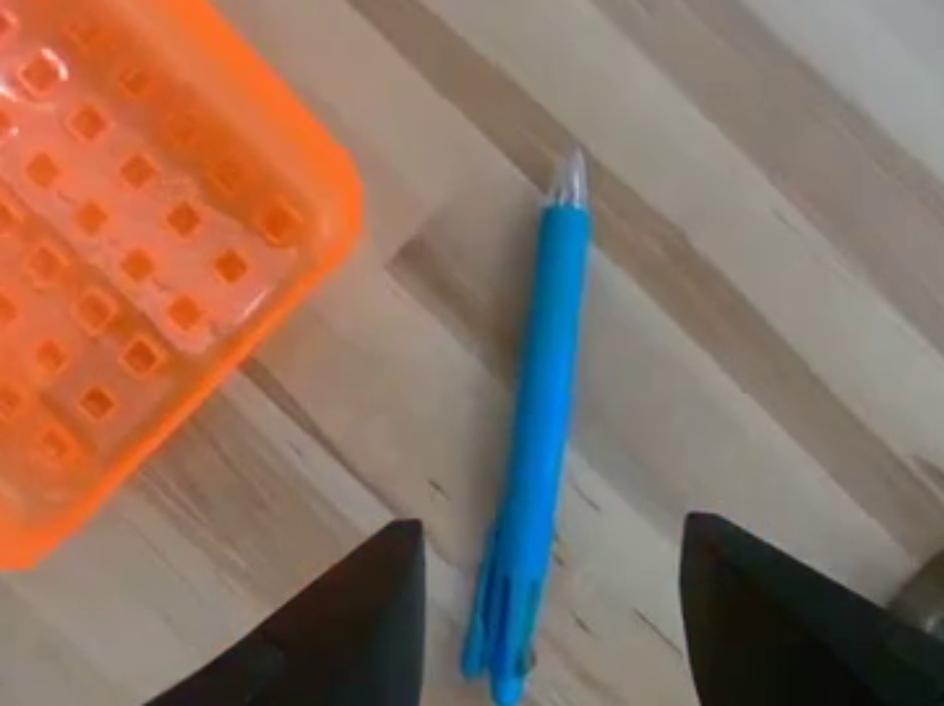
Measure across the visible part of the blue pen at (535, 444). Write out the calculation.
Real span ~ 14.4 cm
Endpoints: (490, 699), (586, 161)
Span in pixels = sqrt((586 - 490)**2 + (699 - 161)**2) = 546 px
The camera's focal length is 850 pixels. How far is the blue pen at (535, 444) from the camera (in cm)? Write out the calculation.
Distance = focal length * real span / span in pixels = 850 * 14.4 / 546 = 22.4 cm
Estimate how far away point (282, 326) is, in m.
0.223
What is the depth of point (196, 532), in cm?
22.8
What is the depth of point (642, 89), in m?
0.220
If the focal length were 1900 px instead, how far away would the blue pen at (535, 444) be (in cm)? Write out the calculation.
Distance = focal length * real span / span in pixels = 1900 * 14.4 / 546 = 50.1 cm
